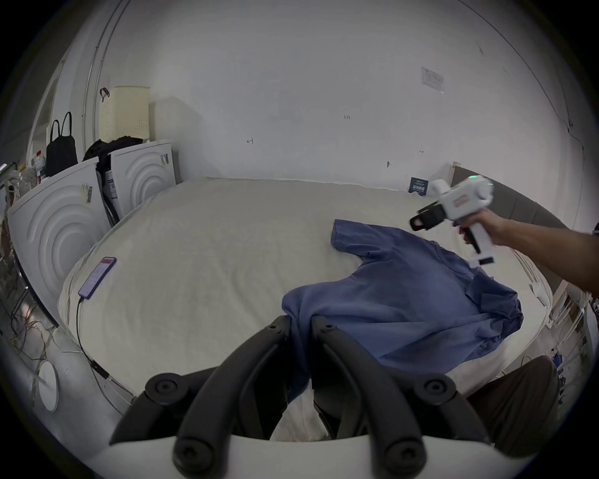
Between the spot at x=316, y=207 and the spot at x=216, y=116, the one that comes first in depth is the spot at x=316, y=207.
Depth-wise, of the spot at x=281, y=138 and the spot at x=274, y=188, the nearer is the spot at x=274, y=188.
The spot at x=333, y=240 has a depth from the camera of 45.8 centimeters.
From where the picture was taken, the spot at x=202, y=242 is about 44.3 centimeters away.
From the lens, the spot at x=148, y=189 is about 81.2 centimeters away.
